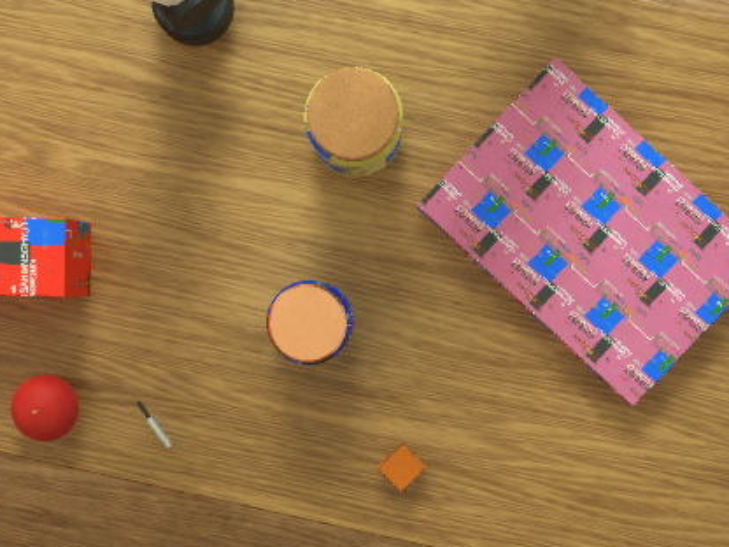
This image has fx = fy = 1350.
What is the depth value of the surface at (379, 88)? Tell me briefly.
It's 42.9in away.
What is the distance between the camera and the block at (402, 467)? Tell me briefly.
47.0in.
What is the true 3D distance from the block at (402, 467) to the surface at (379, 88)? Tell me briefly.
Around 13.3in, point to point.
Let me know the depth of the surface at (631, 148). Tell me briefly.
That's 46.6in.
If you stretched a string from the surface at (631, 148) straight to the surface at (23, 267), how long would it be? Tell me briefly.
They're about 21.0in apart.
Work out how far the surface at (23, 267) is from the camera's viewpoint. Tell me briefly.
That's 44.3in.
